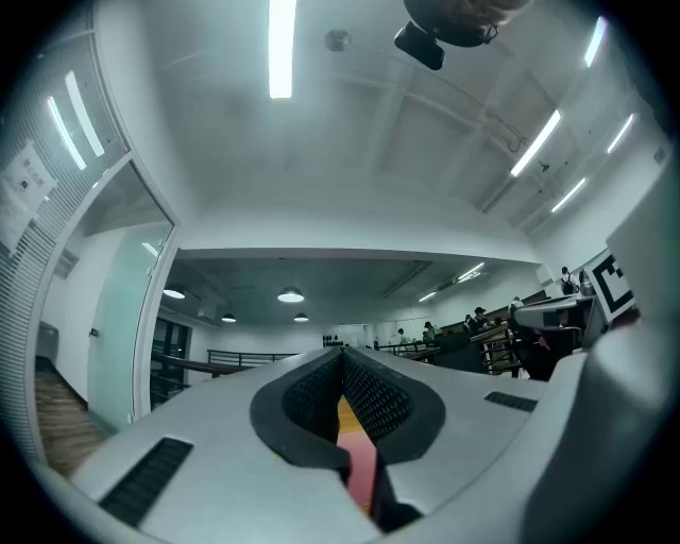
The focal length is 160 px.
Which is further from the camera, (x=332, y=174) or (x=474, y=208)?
(x=474, y=208)

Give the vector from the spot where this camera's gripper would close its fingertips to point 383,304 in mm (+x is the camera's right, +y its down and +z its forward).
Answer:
(1999, 1602, 7225)

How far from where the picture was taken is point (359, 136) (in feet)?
6.920

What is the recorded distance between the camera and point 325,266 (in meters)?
4.812

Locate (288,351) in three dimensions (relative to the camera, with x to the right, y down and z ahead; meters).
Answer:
(-2.208, 3.485, 6.220)

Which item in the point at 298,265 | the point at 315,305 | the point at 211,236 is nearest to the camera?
the point at 211,236

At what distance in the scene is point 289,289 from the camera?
3.228 meters

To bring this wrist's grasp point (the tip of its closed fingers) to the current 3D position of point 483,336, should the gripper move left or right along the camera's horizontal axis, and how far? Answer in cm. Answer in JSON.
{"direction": "right", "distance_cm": 171.2}

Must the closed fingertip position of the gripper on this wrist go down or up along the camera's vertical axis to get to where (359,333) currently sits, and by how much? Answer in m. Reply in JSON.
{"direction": "down", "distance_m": 2.873}

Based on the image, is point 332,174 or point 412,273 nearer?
point 332,174

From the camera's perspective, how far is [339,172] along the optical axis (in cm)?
253.9

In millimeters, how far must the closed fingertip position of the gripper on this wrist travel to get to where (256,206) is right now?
2359

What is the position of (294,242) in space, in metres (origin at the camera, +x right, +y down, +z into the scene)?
(-0.520, -0.305, 1.780)

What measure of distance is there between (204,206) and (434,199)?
3956 millimetres

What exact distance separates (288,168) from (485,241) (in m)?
3.991

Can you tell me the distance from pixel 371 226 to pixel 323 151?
1543mm

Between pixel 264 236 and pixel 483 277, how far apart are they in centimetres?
772.5

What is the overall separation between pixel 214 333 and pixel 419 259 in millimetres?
8329

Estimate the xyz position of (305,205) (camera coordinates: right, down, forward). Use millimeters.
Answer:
(-480, -879, 2094)

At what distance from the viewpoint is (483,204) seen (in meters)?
3.175

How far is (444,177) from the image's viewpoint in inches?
107.44

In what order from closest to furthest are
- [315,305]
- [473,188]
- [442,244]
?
[442,244]
[473,188]
[315,305]

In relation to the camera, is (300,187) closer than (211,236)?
No

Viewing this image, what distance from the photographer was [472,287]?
5.717 m

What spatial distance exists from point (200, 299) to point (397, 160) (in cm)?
619.1

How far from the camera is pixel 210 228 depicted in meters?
1.683

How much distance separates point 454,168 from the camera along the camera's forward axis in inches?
99.76
